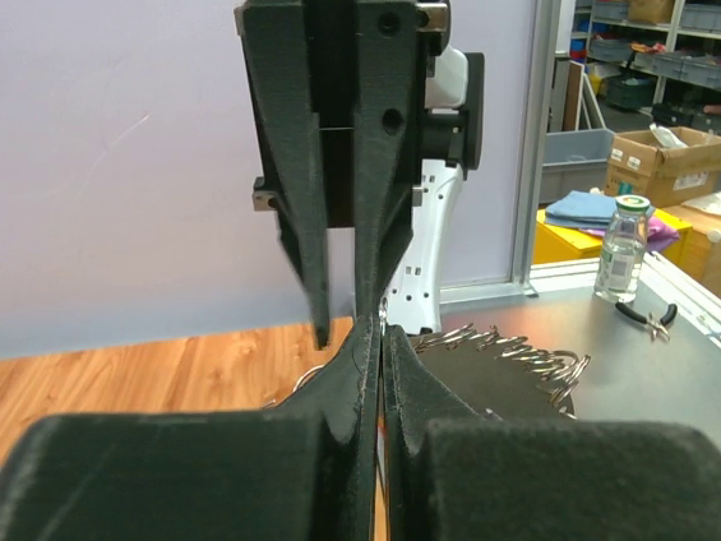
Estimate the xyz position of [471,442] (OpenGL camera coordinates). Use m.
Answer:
(0.007, -0.012, -0.033)

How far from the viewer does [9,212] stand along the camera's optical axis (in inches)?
28.88

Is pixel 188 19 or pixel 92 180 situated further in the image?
pixel 92 180

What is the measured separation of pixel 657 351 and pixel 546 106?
0.391m

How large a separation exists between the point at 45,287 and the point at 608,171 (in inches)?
63.91

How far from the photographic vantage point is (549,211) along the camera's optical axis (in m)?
1.329

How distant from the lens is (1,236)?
749mm

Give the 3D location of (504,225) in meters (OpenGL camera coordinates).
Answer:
(0.243, 0.076, -0.830)

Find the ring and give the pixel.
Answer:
(516, 350)

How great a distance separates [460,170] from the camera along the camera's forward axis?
21.40 inches

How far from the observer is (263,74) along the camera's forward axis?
0.568 ft

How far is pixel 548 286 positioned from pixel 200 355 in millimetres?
584

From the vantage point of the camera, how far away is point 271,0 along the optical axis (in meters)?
0.161

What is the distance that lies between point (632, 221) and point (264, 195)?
2.267 ft

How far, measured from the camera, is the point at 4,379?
73.9 centimetres

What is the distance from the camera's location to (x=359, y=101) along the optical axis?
17.6 centimetres

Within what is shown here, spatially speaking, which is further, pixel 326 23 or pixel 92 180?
pixel 92 180

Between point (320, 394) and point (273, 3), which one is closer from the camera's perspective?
point (320, 394)
